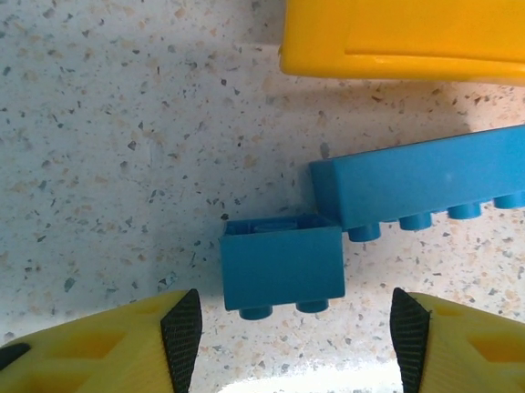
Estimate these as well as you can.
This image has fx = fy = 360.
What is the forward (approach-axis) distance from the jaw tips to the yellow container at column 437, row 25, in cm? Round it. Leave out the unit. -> 3
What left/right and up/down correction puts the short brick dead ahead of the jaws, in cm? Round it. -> 0 left and 1 up
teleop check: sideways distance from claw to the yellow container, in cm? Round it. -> 3 right
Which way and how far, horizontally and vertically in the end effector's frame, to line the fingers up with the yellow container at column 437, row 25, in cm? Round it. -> 3 right and 7 up
